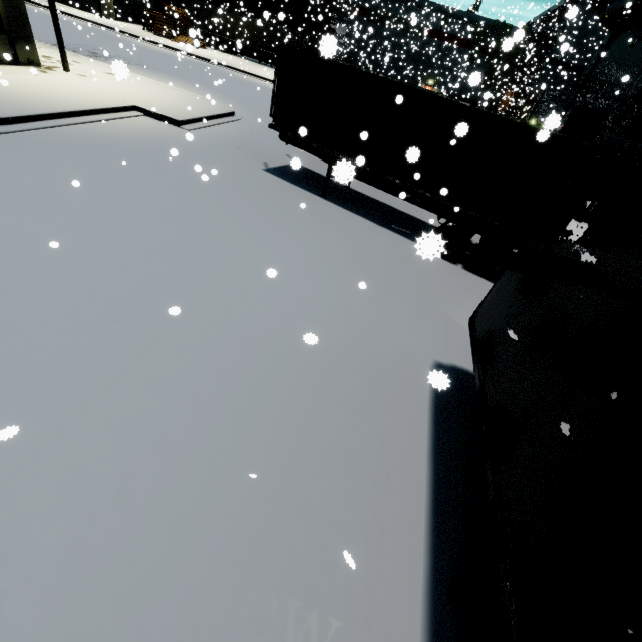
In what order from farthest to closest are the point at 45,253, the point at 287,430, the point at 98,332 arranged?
the point at 45,253, the point at 98,332, the point at 287,430

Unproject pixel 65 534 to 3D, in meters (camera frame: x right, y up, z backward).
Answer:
(-2.40, -2.01, -3.02)

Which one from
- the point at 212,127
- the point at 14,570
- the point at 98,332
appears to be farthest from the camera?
the point at 212,127

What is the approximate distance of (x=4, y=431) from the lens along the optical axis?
7.27 ft

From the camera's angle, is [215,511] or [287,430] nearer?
[215,511]

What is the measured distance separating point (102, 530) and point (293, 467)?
6.49ft

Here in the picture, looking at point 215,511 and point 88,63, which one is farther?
point 88,63

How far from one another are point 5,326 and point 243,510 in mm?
4200

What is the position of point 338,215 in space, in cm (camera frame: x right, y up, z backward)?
(56, 338, -1025)

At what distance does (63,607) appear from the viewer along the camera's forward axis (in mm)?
2672

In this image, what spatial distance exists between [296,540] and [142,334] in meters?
3.61

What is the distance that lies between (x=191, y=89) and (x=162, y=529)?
918 inches

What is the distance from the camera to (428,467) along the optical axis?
440 cm

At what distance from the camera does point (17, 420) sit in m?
3.64

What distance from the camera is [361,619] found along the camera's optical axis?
10.1 feet

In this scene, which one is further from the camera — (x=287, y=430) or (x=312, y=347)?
(x=312, y=347)

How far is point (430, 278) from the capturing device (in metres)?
8.54

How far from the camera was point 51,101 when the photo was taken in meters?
11.1

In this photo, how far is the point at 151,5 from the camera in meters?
39.0

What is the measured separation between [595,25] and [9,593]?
66217 millimetres

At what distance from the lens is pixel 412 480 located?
422cm

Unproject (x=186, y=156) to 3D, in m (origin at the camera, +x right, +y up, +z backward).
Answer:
(-4.58, 5.57, -10.90)

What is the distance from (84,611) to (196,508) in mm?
1071
